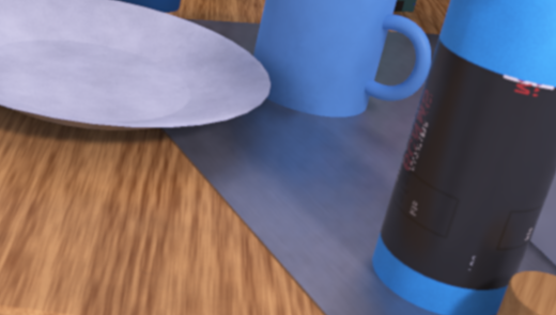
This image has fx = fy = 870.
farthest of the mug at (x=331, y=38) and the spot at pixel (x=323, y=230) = mug at (x=331, y=38)
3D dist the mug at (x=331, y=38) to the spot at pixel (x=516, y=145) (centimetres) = 22
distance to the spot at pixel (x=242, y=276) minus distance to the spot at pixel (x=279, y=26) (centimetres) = -18
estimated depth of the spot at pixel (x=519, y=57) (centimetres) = 33
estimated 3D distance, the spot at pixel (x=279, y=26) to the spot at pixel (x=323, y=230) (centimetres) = 17
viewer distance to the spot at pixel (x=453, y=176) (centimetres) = 36
